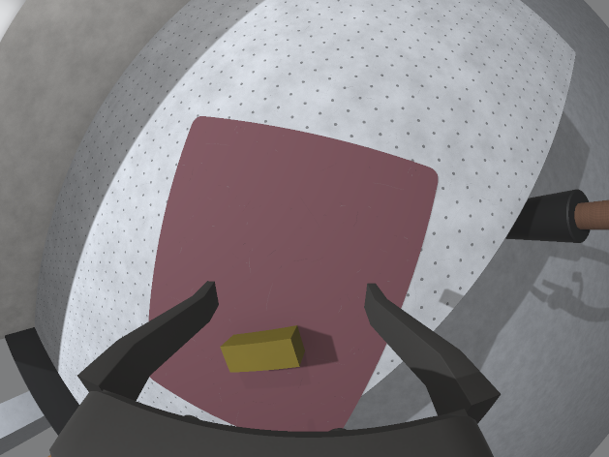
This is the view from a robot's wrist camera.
Could you estimate how far the block at 263,350 is from the camera? Roughly is fine.
=> 274 millimetres
Estimate the distance between the camera and pixel 40,183. Roughly is fine.
=> 344 millimetres
Say the depth of pixel 254,2. Roughly is fine.
=> 329 millimetres
